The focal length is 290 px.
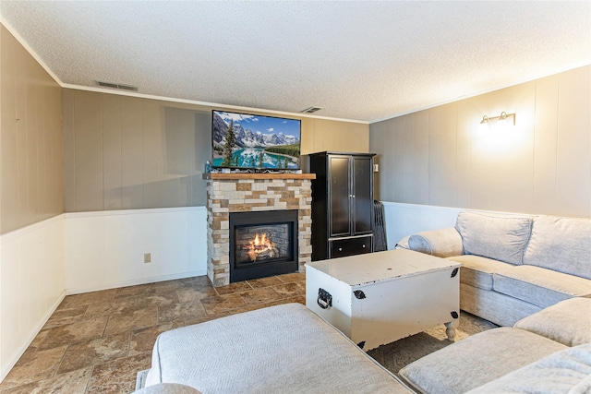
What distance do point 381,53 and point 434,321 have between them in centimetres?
217

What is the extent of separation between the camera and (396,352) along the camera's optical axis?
2.11 metres

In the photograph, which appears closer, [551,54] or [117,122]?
[551,54]

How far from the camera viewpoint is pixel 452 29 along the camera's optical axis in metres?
2.10

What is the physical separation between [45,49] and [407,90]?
3.54 meters

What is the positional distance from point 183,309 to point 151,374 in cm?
178

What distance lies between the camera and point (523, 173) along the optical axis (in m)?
3.12

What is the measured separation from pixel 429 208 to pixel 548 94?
5.94ft

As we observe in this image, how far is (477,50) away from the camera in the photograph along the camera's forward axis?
7.96 feet

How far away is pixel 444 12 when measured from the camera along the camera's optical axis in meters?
1.89

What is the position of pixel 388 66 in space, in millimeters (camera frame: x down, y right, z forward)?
(-1234, 879, 2766)

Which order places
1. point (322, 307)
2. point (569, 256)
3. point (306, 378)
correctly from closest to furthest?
point (306, 378) < point (322, 307) < point (569, 256)

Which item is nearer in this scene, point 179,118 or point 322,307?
point 322,307

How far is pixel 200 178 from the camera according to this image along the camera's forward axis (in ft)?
12.8

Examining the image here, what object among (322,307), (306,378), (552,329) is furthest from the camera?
(322,307)

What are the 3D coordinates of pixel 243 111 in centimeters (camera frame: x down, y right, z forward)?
(-123, -75, 417)

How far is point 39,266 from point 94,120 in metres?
1.69

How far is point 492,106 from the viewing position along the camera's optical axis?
336 cm

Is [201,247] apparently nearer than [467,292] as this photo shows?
No

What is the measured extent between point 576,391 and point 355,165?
4.00 meters

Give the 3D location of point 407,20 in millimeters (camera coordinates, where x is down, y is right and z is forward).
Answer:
(-1200, 764, 1986)

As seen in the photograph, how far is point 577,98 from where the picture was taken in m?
2.71

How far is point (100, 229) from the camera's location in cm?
334
